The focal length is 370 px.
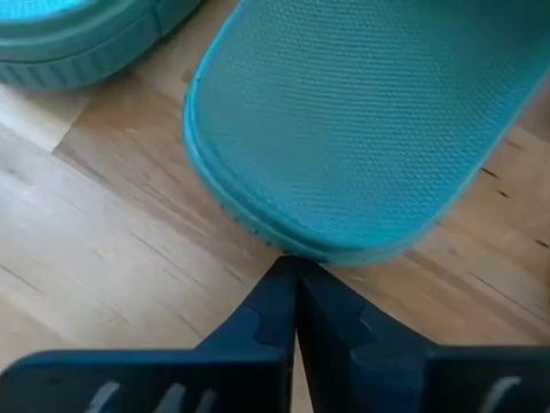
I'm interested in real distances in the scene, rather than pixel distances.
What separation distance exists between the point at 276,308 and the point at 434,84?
7.4 centimetres

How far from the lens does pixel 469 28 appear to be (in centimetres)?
10.5

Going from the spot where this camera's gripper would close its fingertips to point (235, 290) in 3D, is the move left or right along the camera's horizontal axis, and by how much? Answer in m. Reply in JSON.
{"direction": "left", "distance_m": 0.019}

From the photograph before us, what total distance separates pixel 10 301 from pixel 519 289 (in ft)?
0.514

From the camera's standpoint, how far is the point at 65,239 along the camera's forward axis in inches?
4.42

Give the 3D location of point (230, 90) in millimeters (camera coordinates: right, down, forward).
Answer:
(-12, -31, 98)

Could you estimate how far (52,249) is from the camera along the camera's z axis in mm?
111

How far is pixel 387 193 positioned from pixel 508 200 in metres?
0.055

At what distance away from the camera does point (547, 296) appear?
0.117 meters

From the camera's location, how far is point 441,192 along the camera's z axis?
9.6cm

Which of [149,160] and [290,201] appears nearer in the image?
[290,201]

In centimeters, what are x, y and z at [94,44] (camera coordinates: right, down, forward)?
(-4.9, -4.4, 9.8)

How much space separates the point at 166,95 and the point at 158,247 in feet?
0.168

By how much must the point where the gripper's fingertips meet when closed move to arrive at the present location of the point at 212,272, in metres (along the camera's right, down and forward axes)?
(-0.026, 0.001, 0.003)

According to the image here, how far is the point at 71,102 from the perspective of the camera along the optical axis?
0.398 ft

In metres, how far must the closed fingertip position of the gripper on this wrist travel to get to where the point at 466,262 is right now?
0.054

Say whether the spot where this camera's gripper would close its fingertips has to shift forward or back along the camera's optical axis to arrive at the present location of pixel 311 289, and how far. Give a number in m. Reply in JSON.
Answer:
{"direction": "back", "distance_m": 0.027}

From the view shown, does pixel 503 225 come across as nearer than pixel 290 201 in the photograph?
No

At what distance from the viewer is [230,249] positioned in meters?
0.114

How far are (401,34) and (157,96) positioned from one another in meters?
0.078

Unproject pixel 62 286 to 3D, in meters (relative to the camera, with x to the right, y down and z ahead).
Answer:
(-0.065, 0.024, 0.109)

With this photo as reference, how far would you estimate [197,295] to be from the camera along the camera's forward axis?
11.1 cm

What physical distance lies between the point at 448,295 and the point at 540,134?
0.066m

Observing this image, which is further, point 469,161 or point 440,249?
point 440,249

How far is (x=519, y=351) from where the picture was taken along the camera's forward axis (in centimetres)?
3.6
